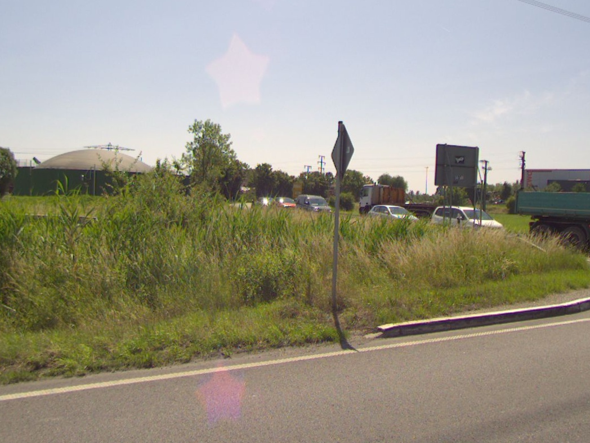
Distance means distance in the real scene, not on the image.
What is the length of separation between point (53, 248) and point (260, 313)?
135 inches

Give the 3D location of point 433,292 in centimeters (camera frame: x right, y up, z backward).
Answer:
(223, -111, -922)

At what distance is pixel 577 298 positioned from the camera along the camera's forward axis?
1037cm

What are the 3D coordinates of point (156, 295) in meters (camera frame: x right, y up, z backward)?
(-2.06, -1.06, -8.12)

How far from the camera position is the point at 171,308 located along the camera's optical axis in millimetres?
7995

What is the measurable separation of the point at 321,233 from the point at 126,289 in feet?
12.5

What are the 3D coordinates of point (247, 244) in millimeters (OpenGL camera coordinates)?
(-955, -448, -11000)

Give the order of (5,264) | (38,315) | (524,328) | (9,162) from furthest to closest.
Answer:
(9,162) > (524,328) > (5,264) > (38,315)

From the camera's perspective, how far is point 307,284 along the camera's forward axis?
10.1m

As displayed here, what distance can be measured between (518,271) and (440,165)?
10.4 meters

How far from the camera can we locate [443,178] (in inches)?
908

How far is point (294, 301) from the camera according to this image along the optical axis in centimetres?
773

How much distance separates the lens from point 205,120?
69271mm

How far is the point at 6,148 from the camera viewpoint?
237 feet

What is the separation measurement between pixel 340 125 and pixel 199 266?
3004mm

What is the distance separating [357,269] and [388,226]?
9.23 feet

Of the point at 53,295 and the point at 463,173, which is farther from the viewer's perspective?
the point at 463,173

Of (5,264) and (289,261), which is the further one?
(289,261)

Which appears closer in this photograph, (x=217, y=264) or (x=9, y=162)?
(x=217, y=264)

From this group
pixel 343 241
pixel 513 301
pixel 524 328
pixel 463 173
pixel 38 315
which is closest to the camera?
pixel 38 315

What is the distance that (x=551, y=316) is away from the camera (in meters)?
9.14

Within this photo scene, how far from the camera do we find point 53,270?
8.07 metres

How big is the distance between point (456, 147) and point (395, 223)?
9921 millimetres
